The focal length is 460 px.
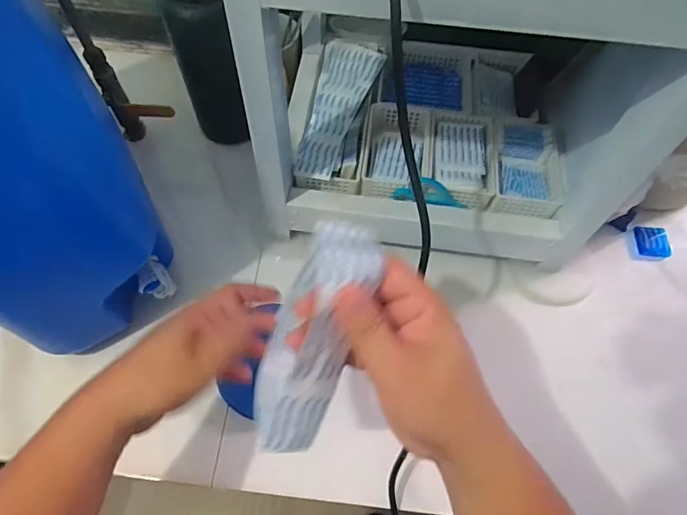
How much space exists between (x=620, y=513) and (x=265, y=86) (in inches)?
20.05

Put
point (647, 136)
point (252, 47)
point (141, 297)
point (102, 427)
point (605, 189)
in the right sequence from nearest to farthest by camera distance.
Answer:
1. point (102, 427)
2. point (252, 47)
3. point (647, 136)
4. point (605, 189)
5. point (141, 297)

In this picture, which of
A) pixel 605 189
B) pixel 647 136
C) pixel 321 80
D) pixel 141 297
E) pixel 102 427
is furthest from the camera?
pixel 321 80

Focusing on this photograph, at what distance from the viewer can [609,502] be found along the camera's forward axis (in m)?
0.450

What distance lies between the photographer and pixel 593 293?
54.8 cm

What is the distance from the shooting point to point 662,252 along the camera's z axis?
57.7 cm

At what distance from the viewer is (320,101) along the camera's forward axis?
0.557m

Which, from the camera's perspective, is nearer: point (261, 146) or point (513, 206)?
point (261, 146)

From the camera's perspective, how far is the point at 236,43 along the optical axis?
33.6 cm

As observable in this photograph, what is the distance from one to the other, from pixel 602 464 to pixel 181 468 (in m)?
0.420

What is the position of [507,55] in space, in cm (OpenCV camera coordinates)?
(22.1, -27.2, 61.9)

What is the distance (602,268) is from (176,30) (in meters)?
0.570

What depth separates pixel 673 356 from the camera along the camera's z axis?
52.1cm

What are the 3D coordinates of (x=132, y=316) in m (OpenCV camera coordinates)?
(-0.234, 0.065, 0.509)

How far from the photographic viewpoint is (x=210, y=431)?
1.542 feet

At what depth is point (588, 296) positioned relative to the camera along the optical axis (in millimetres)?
547

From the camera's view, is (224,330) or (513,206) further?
(513,206)

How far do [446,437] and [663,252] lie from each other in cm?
47.7

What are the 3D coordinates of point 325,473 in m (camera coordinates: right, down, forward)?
(-0.019, 0.222, 0.471)

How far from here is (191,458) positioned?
456 mm

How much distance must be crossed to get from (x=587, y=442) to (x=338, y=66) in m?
0.521

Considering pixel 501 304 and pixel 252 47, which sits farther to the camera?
pixel 501 304

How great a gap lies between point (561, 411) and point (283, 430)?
0.335 metres
